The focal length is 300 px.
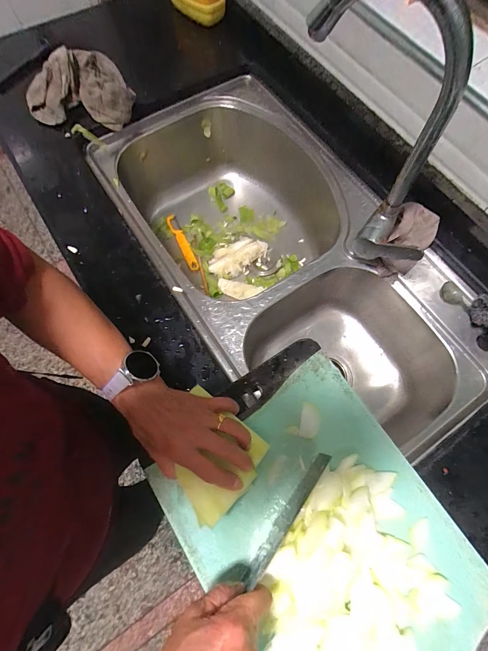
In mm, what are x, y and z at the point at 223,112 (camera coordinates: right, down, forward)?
(-43, -468, 684)

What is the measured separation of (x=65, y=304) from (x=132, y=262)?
202 mm

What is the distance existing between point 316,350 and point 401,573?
0.951ft

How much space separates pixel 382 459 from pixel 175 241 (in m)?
0.67

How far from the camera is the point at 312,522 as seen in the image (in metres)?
0.34

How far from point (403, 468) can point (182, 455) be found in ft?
0.93

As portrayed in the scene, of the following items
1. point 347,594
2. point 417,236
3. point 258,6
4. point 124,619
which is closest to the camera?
point 347,594

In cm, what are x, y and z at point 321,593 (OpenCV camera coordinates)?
(8.5, 29.2, 30.5)

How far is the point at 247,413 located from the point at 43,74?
76.7 cm

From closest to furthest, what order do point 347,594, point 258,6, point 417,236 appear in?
point 347,594 → point 417,236 → point 258,6

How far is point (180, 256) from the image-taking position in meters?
0.76

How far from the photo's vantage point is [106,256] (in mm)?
512

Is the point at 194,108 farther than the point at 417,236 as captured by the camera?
Yes

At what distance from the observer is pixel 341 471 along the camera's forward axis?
365 mm

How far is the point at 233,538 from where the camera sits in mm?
358

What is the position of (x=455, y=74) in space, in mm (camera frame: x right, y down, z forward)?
(216, -254, 305)

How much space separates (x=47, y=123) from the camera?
61.8cm

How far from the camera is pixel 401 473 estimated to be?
1.210 ft

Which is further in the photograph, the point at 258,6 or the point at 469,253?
the point at 258,6

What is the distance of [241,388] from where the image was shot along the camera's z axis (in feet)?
1.40

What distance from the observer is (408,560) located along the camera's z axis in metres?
0.34

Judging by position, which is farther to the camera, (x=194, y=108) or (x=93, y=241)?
(x=194, y=108)

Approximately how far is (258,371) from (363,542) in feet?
0.81
